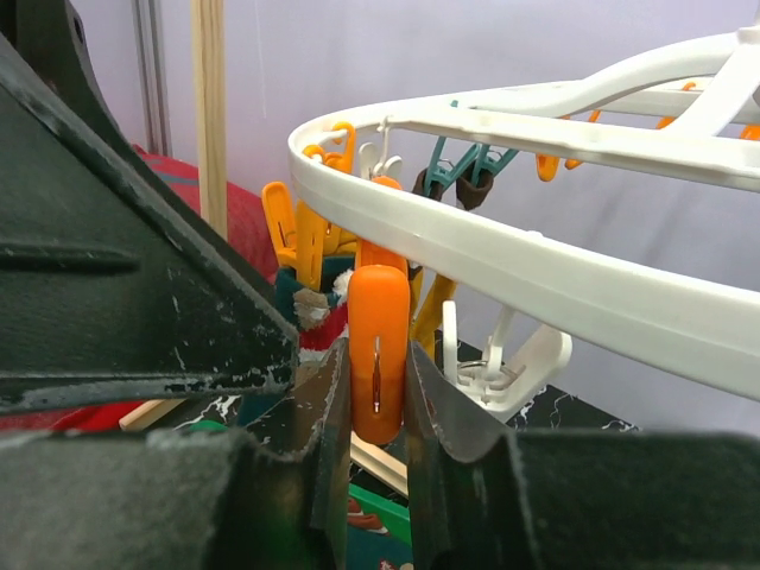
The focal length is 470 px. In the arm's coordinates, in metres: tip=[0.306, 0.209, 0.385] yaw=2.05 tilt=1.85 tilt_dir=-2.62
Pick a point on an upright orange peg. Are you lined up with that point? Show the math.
Upright orange peg: at (378, 344)
Going straight down, the gripper lands at: (379, 350)
Gap right in the picture ≈ -0.003 m
Gap up in the picture ≈ -0.022 m
Picture right, in the arm's axes = (cos(yaw), sin(yaw)) = (cos(2.05), sin(2.05)) = (-0.461, 0.887)
Picture up, in the arm's axes = (-sin(yaw), cos(yaw)) = (-0.887, -0.461)
Move = gap right × picture right + gap up × picture up = -0.003 × (-0.461, 0.887) + (-0.022) × (-0.887, -0.461) = (0.021, 0.007) m
Goal = tip + move = (0.306, 0.209) + (0.021, 0.007) = (0.327, 0.216) m
Distance to move = √(0.021² + 0.007²) = 0.022 m
Lined up (within 0.02 m)? 0.022 ≥ 0.02, so no
